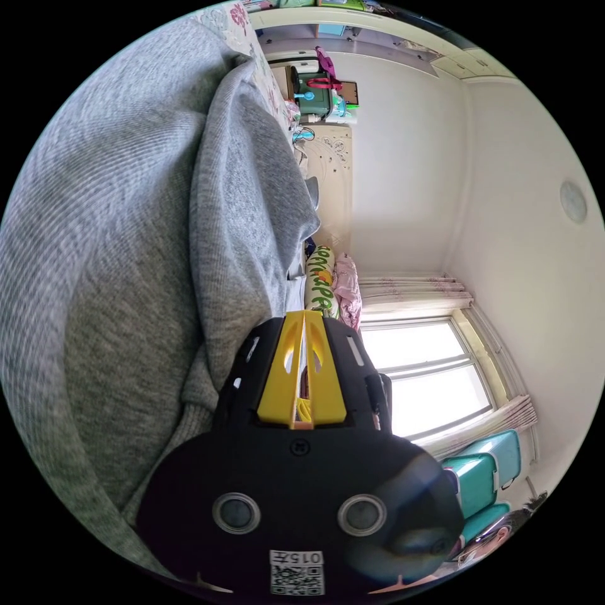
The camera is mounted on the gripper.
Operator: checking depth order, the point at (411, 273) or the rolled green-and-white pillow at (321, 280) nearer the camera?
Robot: The rolled green-and-white pillow at (321, 280)
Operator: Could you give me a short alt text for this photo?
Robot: Fisheye view of a gripper in a bedroom-like room
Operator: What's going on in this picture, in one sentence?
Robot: A fisheye camera looks past a black and yellow gripper at grey ribbed fabric in a home interior with a bright window.
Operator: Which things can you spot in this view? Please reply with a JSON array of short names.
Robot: ["grey ribbed fabric", "black and yellow gripper", "QR code label", "window", "curtains", "teal bins", "green-and-white cushion", "pink fabric", "white wall", "ceiling light"]
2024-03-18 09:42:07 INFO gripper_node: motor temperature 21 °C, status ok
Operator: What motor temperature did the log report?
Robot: 21 °C
